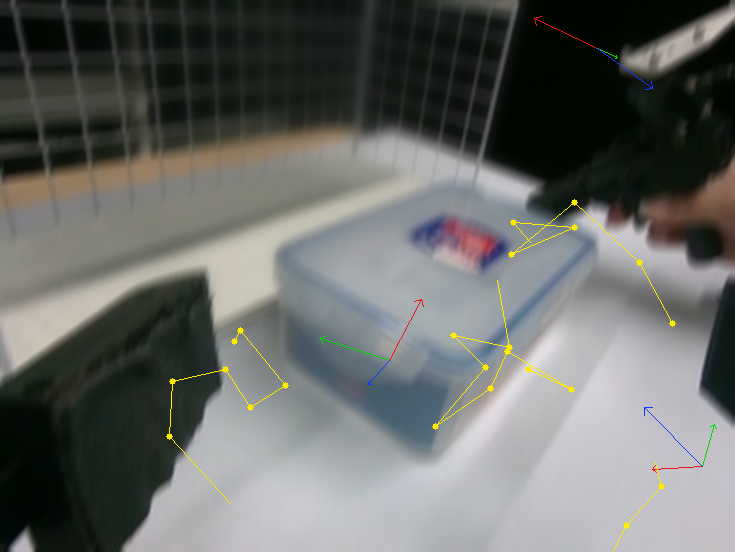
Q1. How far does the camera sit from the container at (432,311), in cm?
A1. 22.9 centimetres

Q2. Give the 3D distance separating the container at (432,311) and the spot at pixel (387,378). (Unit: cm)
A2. 3.7 centimetres

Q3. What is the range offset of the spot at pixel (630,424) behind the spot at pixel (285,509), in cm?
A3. 6.2 centimetres

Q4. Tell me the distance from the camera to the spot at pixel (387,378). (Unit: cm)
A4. 22.8 centimetres

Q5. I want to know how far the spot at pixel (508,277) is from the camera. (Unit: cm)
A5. 26.4 centimetres

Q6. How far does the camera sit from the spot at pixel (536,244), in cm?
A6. 30.1 centimetres

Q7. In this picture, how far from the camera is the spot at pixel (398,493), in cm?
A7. 22.3 centimetres

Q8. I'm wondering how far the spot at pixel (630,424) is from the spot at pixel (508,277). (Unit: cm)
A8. 11.4 centimetres

